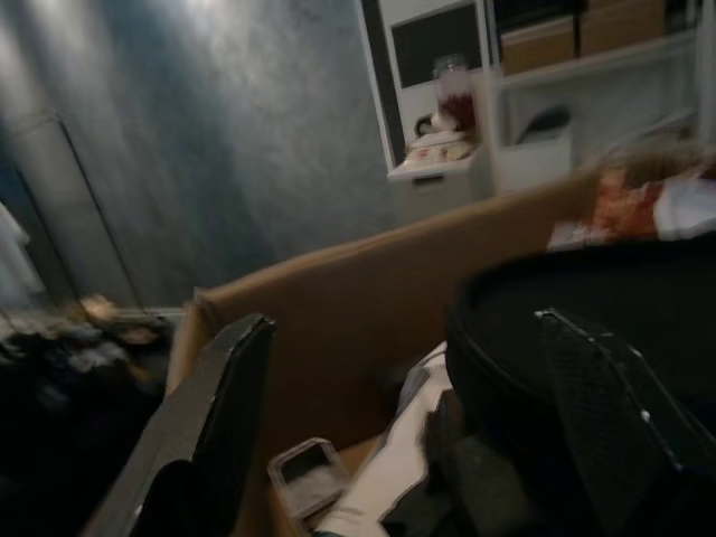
* **point (557, 22) to point (570, 412) depth separation:** 114.2 cm
* **point (565, 310) camera depth:** 10.3 cm
* **point (693, 420) distance from viewpoint:** 7.2 cm
* **closest to lens, point (192, 406) or point (525, 33):** point (192, 406)
* **range to point (589, 45):** 122.7 cm
